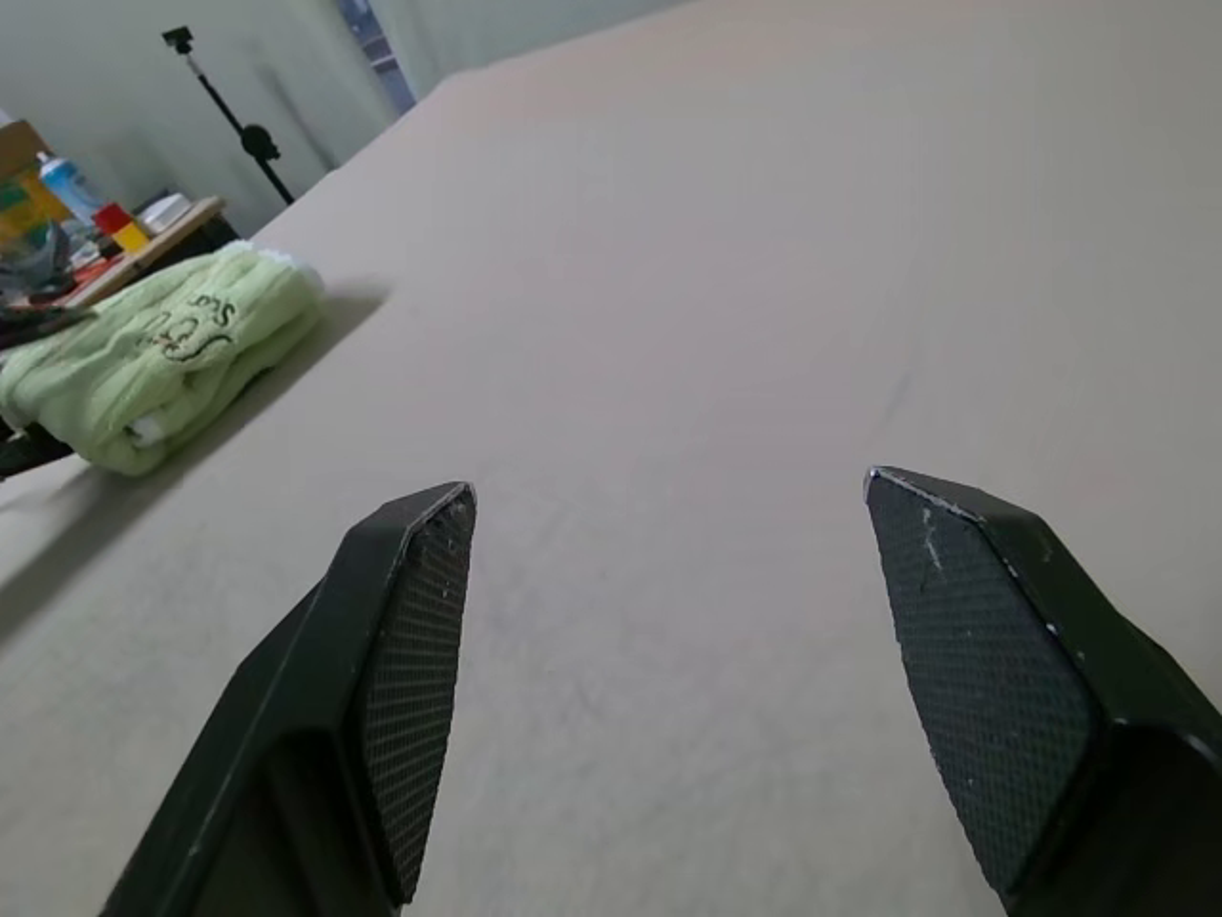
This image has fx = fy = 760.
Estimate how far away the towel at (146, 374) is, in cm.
38.0
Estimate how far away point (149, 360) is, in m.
0.384
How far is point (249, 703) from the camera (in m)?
0.062
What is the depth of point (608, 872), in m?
0.146
